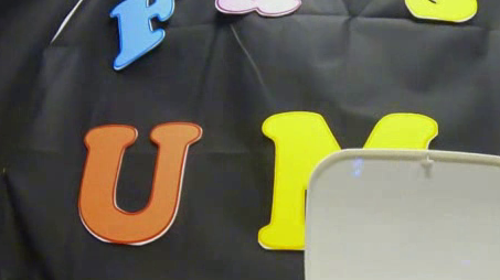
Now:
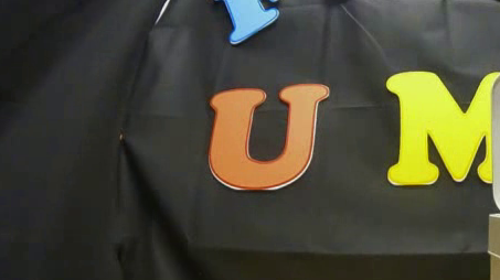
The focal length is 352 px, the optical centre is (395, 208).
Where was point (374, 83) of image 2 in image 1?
[251, 124]
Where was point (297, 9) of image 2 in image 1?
[186, 30]
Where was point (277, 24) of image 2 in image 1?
[161, 48]
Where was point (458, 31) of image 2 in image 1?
[358, 60]
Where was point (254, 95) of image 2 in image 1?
[126, 133]
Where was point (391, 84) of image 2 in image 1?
[268, 126]
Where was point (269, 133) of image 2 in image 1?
[137, 180]
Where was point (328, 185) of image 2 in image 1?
[195, 244]
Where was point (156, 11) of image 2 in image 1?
[54, 28]
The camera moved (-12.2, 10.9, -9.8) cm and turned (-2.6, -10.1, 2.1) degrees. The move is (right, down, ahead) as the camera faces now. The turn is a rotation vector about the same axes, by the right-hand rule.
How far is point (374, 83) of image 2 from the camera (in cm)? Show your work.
Same point in image 1: (251, 124)
Lens distortion: too large to triangulate
Depth ~ 71.2 cm
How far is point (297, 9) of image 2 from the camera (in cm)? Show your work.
Same point in image 1: (186, 30)
Lens distortion: too large to triangulate
Depth ~ 71.9 cm
